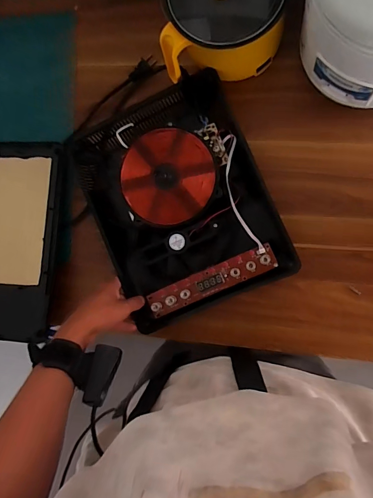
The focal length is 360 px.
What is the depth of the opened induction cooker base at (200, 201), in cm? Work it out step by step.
Opposite edges: (139, 101), (220, 298)
Physical size ≈ 34.7 cm
Apparent size = sqrt((220 - 139)^2 + (298 - 101)^2) = 213 px
Distance from the camera = focal length * physical size / apparent size = 360 * 34.7 / 213 = 58.6 cm
